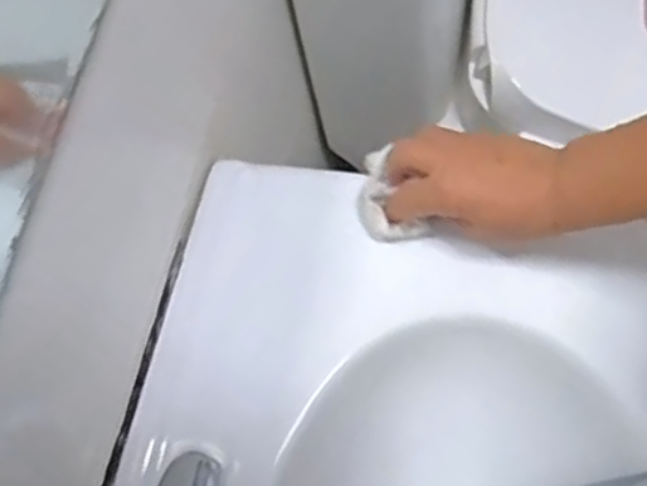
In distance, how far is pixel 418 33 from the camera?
929 mm

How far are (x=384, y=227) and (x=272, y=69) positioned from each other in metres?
0.346

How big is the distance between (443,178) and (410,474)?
228 mm

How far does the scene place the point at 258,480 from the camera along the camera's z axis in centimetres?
60.8

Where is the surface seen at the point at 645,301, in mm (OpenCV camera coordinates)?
(225, 41, 536)

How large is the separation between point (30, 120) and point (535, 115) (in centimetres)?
50.4

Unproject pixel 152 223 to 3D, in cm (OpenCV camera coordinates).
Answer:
(-11.7, -1.4, 56.3)

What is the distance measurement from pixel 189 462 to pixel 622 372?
0.293 metres

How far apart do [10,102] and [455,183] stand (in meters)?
0.346

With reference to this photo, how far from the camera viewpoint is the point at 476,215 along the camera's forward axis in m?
0.507

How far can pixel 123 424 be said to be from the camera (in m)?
0.558

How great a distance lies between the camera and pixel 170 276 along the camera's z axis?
595mm

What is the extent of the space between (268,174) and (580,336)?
26.4 centimetres

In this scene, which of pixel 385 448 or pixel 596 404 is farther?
pixel 385 448

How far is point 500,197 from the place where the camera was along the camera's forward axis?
491 mm

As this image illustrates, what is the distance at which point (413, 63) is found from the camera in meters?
0.958

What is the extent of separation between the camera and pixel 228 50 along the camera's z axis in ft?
2.547

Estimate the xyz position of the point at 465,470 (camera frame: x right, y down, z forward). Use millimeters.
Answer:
(104, 165, 576)

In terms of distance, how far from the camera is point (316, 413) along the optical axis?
598 mm
